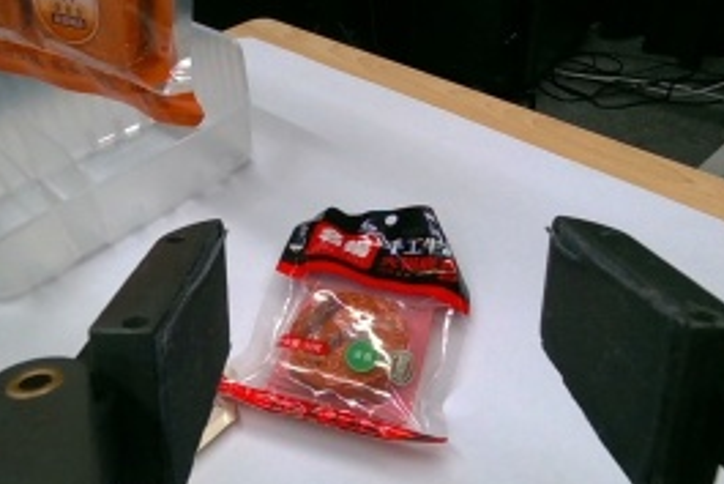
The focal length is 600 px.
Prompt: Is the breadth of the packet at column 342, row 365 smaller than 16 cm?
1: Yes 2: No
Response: 1

